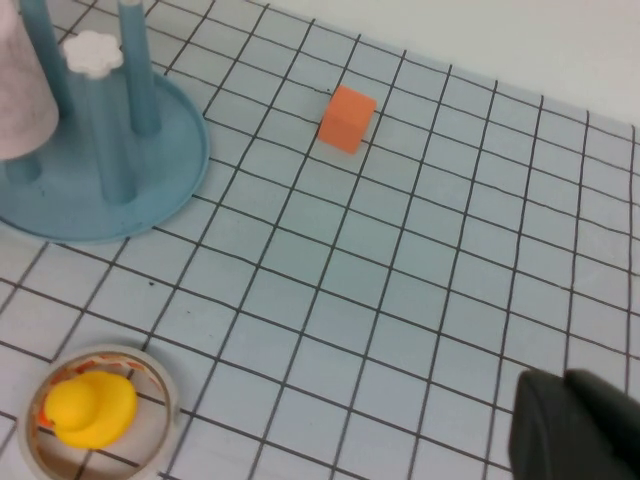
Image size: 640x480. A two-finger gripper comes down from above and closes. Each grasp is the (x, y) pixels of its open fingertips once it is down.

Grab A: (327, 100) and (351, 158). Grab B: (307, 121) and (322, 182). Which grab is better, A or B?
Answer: A

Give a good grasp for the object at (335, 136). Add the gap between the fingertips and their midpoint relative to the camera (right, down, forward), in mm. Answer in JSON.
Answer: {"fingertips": [[314, 114], [375, 140]], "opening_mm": 58, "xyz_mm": [28, -106, 527]}

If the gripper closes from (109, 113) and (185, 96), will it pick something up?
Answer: No

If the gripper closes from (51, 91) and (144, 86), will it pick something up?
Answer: Yes

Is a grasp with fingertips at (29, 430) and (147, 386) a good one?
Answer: Yes

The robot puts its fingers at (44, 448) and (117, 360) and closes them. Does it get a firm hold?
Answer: Yes

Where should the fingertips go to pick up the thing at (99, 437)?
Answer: [[32, 427], [148, 400]]

